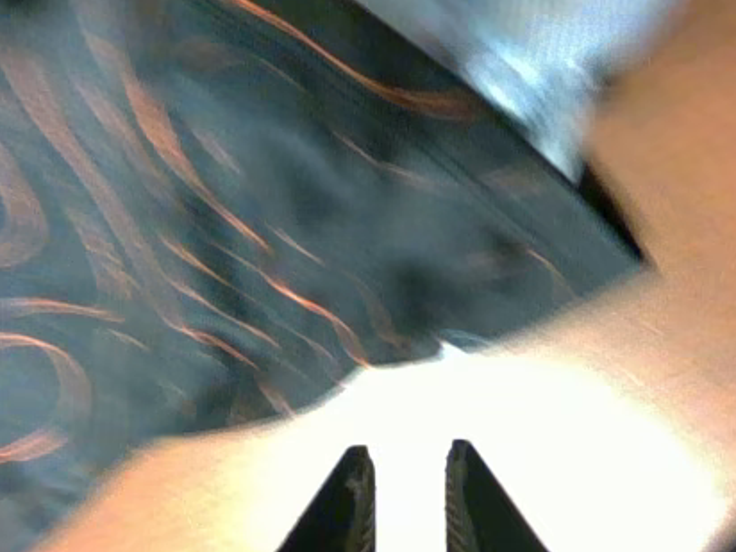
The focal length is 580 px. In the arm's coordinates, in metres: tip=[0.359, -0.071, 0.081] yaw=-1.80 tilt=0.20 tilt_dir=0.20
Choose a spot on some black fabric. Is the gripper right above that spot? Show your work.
Black fabric: at (190, 200)
Spot straight below the gripper: (431, 316)
Error right in the image: about -0.076 m
Error up in the image: about 0.036 m
Image right, in the arm's axes = (cos(yaw), sin(yaw)) = (cos(-1.80), sin(-1.80)) = (-0.227, -0.974)
Image up, in the arm's axes = (-sin(yaw), cos(yaw)) = (0.974, -0.227)
Move = error right * image right + error up * image up = -0.076 * (-0.227, -0.974) + 0.036 * (0.974, -0.227) = (0.052, 0.066) m
Target = tip + move = (0.359, -0.071) + (0.052, 0.066) = (0.411, -0.005) m
Distance to move = sqrt(0.052^2 + 0.066^2) = 0.084 m
Lined up (within 0.02 m)? 0.084 >= 0.02, so no
